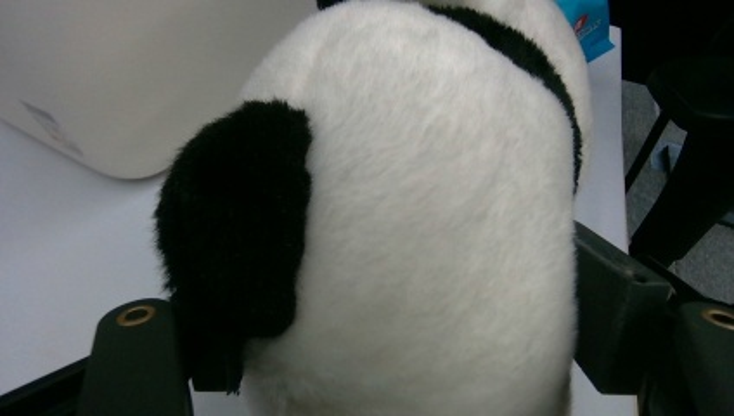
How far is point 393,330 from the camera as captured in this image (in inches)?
2.43

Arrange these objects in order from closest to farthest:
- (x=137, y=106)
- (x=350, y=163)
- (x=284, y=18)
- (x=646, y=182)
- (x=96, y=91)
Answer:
(x=350, y=163)
(x=96, y=91)
(x=137, y=106)
(x=284, y=18)
(x=646, y=182)

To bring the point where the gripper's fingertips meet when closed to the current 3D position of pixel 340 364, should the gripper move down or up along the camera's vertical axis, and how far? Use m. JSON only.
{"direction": "down", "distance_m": 0.020}

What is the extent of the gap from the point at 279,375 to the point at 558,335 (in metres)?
0.05

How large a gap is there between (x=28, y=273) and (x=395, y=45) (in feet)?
0.83

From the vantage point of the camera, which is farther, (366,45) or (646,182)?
(646,182)

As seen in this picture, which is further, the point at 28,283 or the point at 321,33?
the point at 28,283

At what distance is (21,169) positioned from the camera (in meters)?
0.25

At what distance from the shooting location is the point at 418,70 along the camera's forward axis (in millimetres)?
63

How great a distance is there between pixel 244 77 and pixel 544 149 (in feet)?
0.86

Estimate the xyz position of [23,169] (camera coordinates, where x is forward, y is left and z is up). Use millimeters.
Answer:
(252, 232, 26)

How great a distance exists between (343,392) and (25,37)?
0.660 ft

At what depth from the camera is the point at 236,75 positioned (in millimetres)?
272

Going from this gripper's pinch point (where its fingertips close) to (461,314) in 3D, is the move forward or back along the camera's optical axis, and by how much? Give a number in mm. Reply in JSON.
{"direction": "back", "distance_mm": 51}

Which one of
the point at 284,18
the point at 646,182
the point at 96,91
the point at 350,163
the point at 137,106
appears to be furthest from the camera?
the point at 646,182

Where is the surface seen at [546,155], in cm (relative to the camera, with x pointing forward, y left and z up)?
(6.7, -3.2, 0.9)

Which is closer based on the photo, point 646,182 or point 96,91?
point 96,91

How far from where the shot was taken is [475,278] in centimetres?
6.2

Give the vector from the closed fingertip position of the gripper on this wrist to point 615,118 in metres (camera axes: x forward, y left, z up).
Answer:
(0.216, -0.210, 0.085)

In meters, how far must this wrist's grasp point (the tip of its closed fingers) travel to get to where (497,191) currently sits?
0.05

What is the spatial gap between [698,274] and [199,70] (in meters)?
1.37

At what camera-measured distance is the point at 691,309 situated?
0.220 ft

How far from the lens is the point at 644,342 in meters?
0.07

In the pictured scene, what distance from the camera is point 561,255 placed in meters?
0.07

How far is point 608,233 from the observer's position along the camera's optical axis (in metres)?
0.26

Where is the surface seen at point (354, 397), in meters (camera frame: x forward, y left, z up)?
(0.066, 0.002, -0.033)

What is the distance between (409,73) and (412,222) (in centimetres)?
2.5
